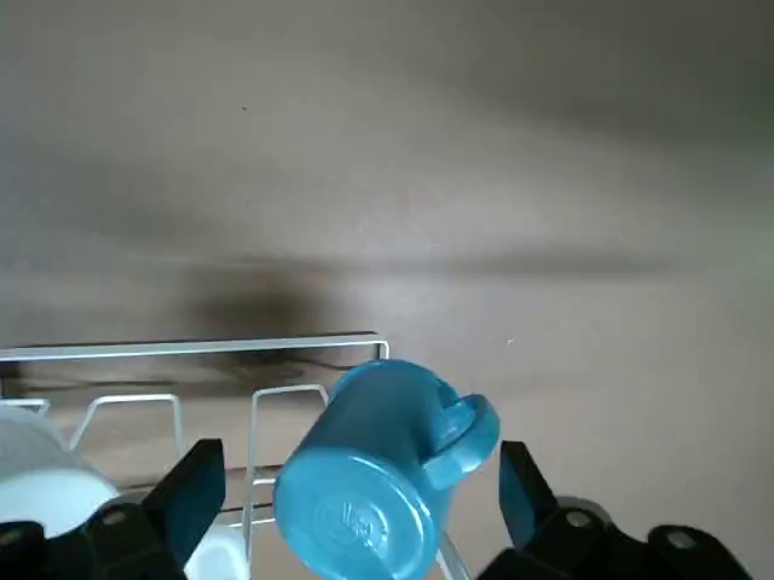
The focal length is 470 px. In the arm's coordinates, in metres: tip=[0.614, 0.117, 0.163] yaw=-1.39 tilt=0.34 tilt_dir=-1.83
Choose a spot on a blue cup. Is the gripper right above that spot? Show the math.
Blue cup: at (376, 485)
Where the gripper would land: (355, 428)
Error right in the picture ≈ 0.004 m
Error up in the picture ≈ -0.015 m
Picture right, in the arm's axes = (cos(yaw), sin(yaw)) = (cos(-1.39), sin(-1.39)) = (0.180, -0.984)
Picture up, in the arm's axes = (-sin(yaw), cos(yaw)) = (0.984, 0.180)
Move = error right × picture right + error up × picture up = 0.004 × (0.180, -0.984) + (-0.015) × (0.984, 0.180) = (-0.014, -0.007) m
New position = tip + move = (0.614, 0.117) + (-0.014, -0.007) = (0.600, 0.110) m
Length of the move = √((-0.014)² + (-0.007)²) = 0.016 m
Lined up (within 0.02 m)? 0.016 < 0.02, so yes
